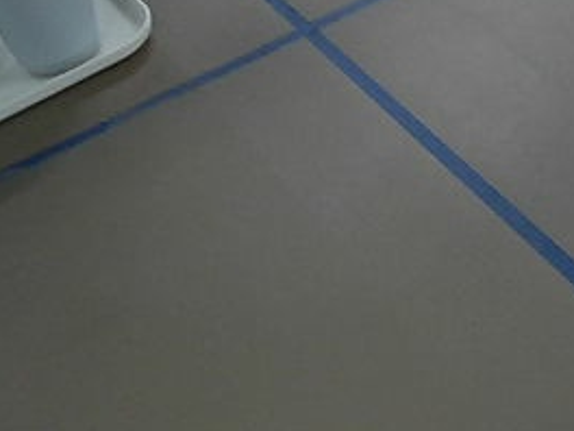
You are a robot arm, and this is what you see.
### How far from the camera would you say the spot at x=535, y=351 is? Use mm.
445 mm.

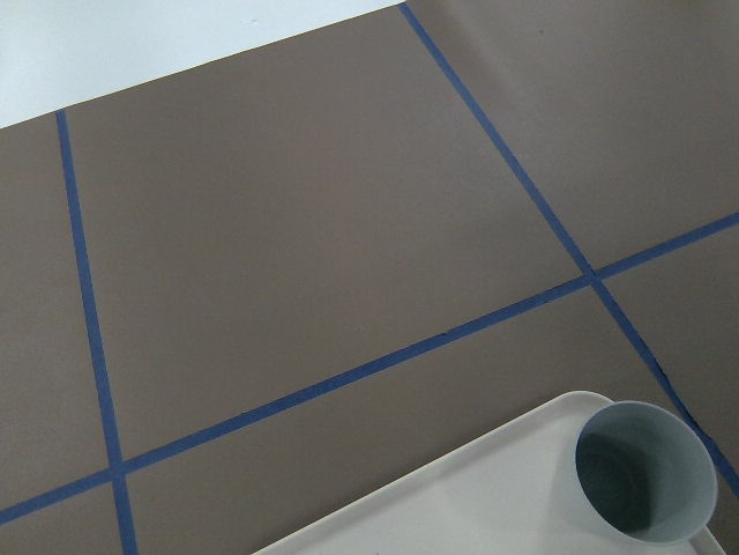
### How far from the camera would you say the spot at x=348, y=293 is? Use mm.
453 mm.

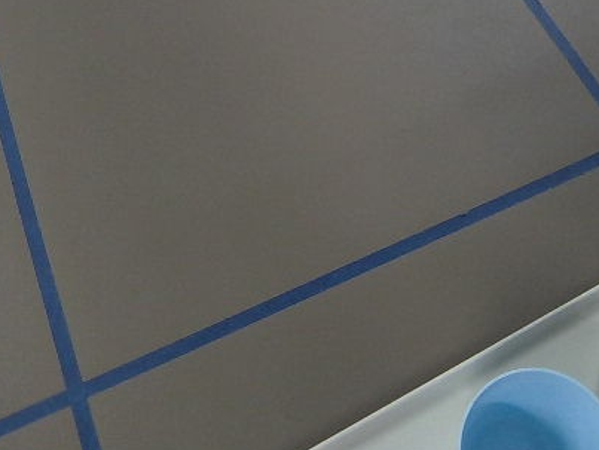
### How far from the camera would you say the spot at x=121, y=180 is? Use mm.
493 mm.

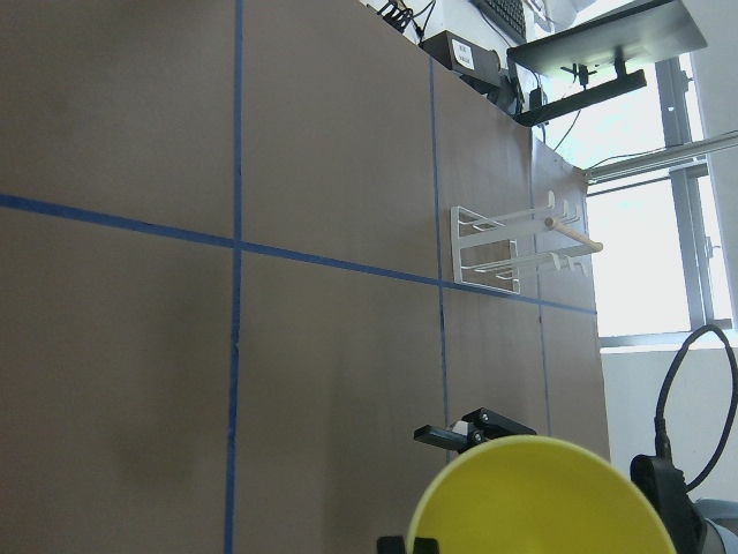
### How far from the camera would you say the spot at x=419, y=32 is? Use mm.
1089 mm.

